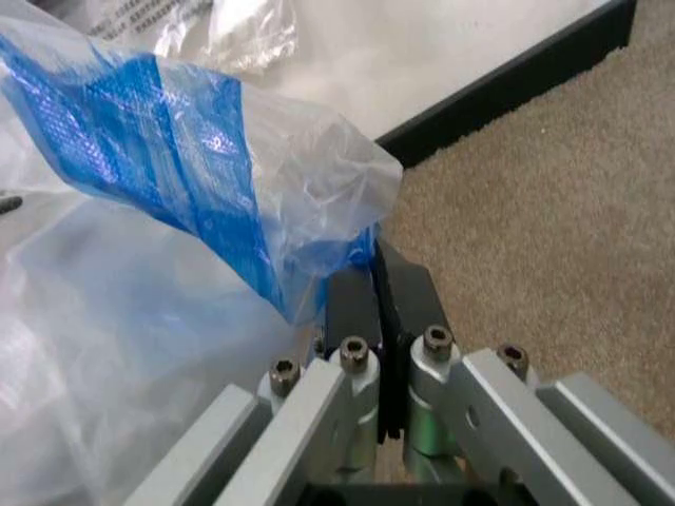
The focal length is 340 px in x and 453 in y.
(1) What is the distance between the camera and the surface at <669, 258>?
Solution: 28.0 cm
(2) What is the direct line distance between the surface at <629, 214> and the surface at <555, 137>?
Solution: 10.2 cm
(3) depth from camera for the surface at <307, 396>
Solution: 7.1 cm
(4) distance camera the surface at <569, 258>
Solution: 30.9 cm
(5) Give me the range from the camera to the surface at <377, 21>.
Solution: 33.4 cm
